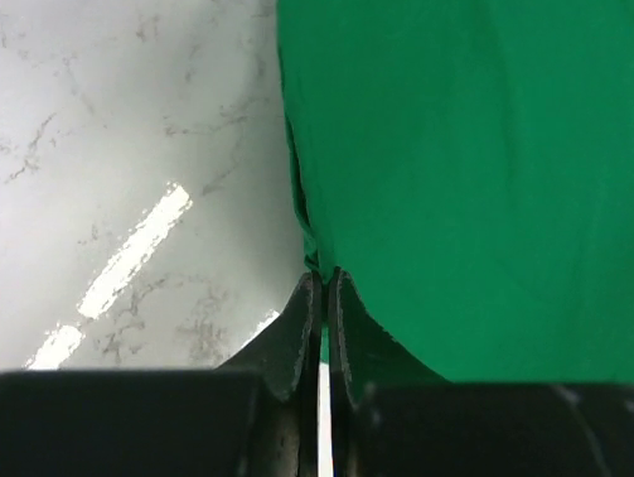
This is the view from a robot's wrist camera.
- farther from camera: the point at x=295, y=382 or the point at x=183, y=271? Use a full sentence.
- From the camera's viewpoint, the farther of the point at x=295, y=382 and the point at x=183, y=271 is the point at x=183, y=271.
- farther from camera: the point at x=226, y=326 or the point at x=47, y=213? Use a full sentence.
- From the camera's viewpoint, the farther of the point at x=226, y=326 and the point at x=47, y=213 is the point at x=226, y=326.
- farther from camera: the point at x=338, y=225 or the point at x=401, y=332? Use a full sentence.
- From the camera's viewpoint, the farther of the point at x=338, y=225 and the point at x=401, y=332 is the point at x=401, y=332.
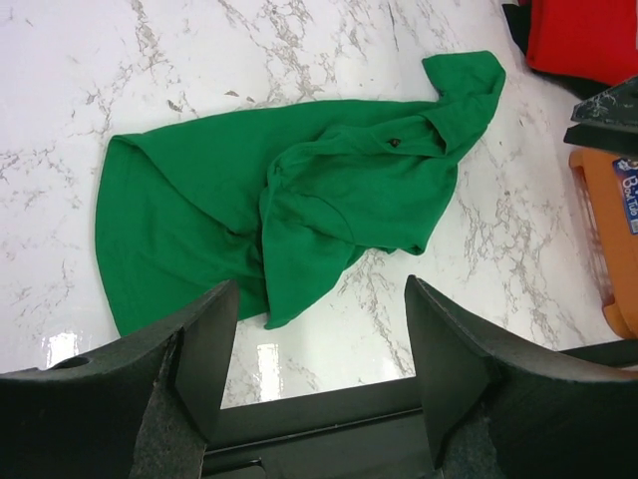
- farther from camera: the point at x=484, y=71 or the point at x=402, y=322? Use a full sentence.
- From the camera's viewpoint, the farther of the point at x=484, y=71 and the point at x=402, y=322 is the point at x=484, y=71.
